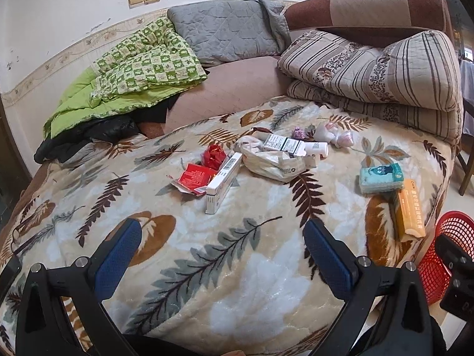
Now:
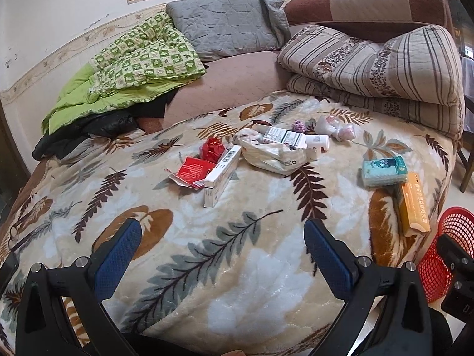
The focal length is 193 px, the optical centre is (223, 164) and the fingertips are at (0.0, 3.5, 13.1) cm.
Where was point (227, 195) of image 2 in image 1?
[228, 201]
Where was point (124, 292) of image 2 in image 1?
[129, 295]
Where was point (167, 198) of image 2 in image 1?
[169, 204]
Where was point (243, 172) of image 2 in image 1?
[243, 179]
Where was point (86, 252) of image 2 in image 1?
[88, 254]
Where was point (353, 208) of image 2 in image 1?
[350, 214]
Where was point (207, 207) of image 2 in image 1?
[209, 213]
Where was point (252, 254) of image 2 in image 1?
[252, 259]
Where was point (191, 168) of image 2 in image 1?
[193, 175]
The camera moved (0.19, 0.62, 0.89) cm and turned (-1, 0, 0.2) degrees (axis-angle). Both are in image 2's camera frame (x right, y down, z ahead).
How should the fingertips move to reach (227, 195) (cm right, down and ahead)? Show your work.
Match in image 1: (228, 201)
Lens distortion: small
Corrected for the turn = (228, 201) rotated by (1, 0, -0.2) degrees = (228, 198)
Disparity in y = 198 − 195 = 3 px, too small to triangulate
Depth ≈ 28.8 cm
Right of the camera = (x − centre x) × depth ÷ focal length = (227 − 223) × 28.8 ÷ 193 = 0.6 cm
Down from the camera = (y − centre y) × depth ÷ focal length = (195 − 164) × 28.8 ÷ 193 = 4.6 cm
From the fingertips = (right, down, depth) − fingertips = (0.6, 4.6, 28.8) − (0.0, 3.5, 13.1) = (0.6, 1.1, 15.7) cm
Between the fingers? no
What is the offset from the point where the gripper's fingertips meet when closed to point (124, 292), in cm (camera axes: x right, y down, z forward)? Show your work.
Match in image 1: (129, 295)
Lens distortion: too large to triangulate
Depth ≈ 15.8 cm
Right of the camera ≈ -11.0 cm
Down from the camera ≈ 14.3 cm
From the fingertips = (right, down, depth) − fingertips = (-11.0, 14.3, 15.8) − (0.0, 3.5, 13.1) = (-11.0, 10.8, 2.7) cm
Between the fingers? no
